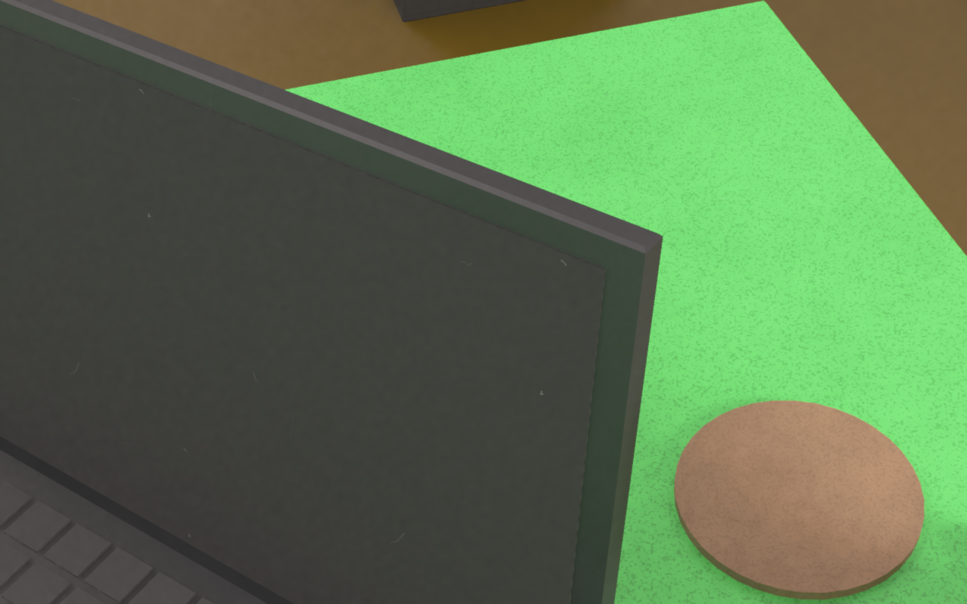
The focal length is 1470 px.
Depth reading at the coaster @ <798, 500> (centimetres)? 51.3 cm.
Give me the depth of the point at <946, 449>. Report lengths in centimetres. 53.2 cm.
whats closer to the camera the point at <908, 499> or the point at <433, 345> The point at <433, 345>.
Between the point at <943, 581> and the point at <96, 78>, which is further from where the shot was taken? The point at <943, 581>.
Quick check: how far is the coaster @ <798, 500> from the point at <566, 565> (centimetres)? 15.9 cm.
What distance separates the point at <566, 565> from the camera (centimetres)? 38.1 cm.
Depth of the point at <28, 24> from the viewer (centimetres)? 39.4 cm.
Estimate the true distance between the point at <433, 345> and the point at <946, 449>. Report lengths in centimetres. 24.8 cm.
